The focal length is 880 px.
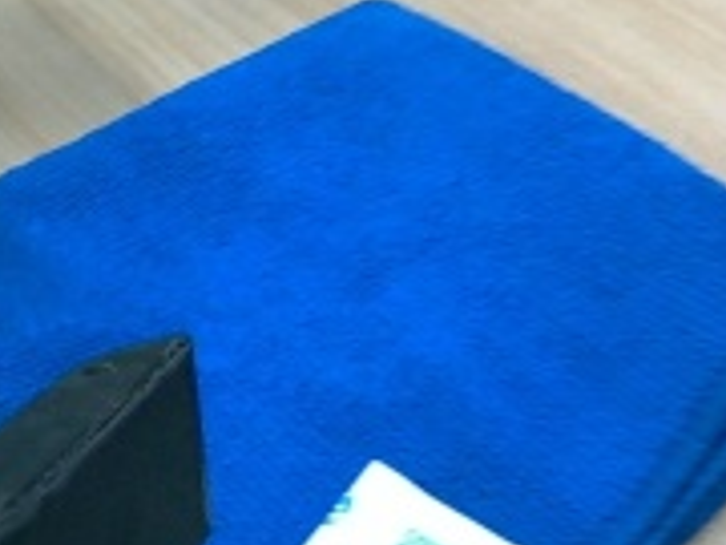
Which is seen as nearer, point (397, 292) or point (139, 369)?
point (139, 369)

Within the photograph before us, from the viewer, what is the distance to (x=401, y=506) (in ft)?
0.47

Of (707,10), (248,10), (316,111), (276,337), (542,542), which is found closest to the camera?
(542,542)

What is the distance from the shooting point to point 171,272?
0.611 feet

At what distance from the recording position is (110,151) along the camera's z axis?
0.21 m

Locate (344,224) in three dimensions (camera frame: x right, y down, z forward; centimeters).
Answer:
(-0.3, -1.0, 18.6)

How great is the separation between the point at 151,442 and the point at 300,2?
0.21 meters

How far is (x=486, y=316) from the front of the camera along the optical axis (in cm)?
16.4

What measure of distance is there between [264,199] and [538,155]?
59 mm

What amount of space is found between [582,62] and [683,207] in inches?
3.36

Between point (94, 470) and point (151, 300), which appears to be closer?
point (94, 470)

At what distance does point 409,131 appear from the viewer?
196mm

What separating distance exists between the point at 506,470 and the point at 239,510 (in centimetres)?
4.5

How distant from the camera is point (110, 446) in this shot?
0.08m

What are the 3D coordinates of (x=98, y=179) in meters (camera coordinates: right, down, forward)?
(-0.056, -0.020, 0.203)

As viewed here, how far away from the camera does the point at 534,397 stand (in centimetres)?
15.1

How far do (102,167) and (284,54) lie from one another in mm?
50

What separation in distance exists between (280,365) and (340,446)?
0.074 ft

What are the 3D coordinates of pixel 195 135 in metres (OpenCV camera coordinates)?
(-0.036, -0.030, 0.206)

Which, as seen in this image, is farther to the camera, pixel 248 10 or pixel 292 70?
pixel 248 10

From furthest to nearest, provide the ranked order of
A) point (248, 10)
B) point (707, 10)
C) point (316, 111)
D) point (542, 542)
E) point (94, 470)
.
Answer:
point (248, 10), point (707, 10), point (316, 111), point (542, 542), point (94, 470)

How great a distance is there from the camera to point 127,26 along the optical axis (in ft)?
0.93

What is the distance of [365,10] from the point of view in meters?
0.23
